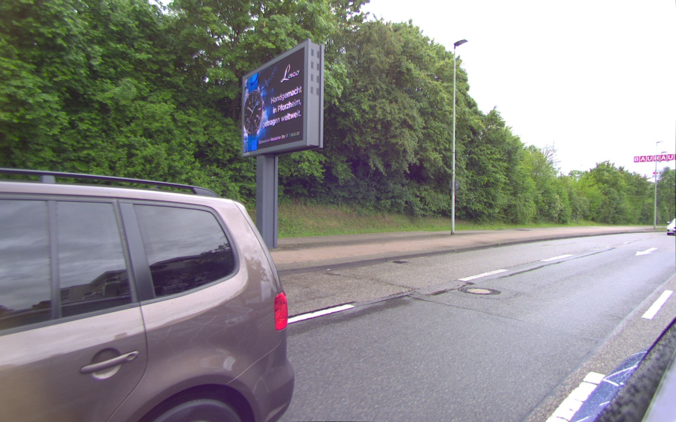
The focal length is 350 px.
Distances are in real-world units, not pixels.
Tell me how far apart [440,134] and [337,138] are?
726cm

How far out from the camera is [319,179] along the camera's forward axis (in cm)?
2066

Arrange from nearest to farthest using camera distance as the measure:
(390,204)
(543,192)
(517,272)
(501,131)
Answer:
(517,272) < (390,204) < (501,131) < (543,192)

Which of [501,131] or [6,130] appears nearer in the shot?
[6,130]

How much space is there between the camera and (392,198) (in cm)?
2363

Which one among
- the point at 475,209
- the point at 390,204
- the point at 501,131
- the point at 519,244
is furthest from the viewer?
the point at 501,131

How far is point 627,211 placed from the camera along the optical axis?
5469cm

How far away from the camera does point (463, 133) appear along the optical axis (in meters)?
26.1

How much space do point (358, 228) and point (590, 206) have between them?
1737 inches

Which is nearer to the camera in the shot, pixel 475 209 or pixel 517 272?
pixel 517 272

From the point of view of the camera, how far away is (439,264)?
386 inches

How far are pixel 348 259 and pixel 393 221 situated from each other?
43.5ft

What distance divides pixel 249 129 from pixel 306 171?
648 centimetres

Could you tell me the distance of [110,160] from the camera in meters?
12.6

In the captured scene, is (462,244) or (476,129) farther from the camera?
(476,129)

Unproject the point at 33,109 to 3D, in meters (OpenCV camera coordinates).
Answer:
(-8.29, -2.59, 9.65)

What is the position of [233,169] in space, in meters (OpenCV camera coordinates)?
(-4.59, -1.66, 16.14)

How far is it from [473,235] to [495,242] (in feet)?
8.97

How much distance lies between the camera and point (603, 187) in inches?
2053

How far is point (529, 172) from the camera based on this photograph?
34.5m

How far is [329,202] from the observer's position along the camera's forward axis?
21010 millimetres

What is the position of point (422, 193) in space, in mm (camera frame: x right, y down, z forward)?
(6403, -896, 25091)

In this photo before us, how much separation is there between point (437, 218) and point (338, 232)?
12.4 meters
